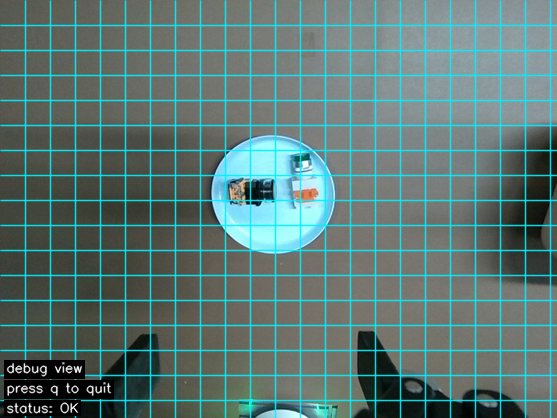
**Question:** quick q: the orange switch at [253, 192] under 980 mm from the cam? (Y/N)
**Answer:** Y

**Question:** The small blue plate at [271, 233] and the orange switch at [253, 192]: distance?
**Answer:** 84 mm

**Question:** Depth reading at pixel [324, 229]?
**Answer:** 535 mm

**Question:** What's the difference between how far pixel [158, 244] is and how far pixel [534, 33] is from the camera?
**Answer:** 120 mm

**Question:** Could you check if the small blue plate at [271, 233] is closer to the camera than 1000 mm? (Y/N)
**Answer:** Y

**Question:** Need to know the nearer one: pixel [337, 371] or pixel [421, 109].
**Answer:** Pixel [421, 109]

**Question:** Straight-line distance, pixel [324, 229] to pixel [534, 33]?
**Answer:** 380 mm

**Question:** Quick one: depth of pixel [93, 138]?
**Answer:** 499 mm

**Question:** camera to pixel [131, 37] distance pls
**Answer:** 451 mm

